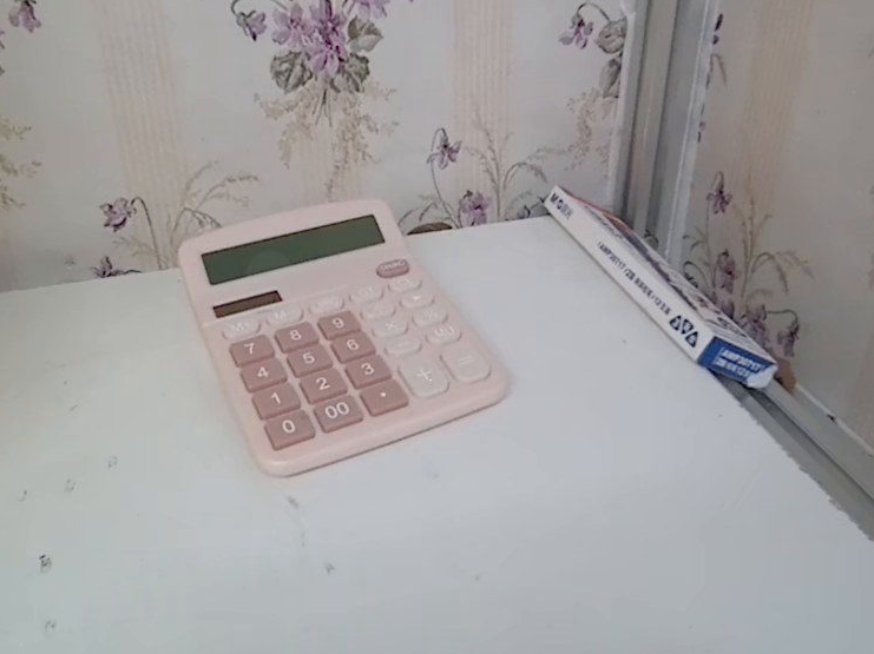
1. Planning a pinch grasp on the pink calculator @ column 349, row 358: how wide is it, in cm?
11.7 centimetres
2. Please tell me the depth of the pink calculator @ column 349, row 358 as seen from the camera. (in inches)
14.2 inches
